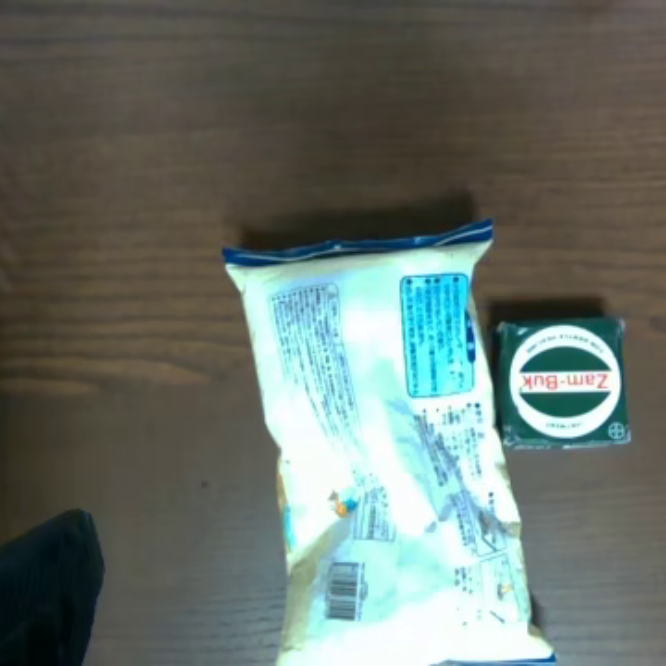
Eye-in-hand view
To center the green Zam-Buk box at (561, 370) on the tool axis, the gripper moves 8.8 centimetres to the right and 7.5 centimetres down.
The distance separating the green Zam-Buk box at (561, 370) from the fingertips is 22.2 centimetres.
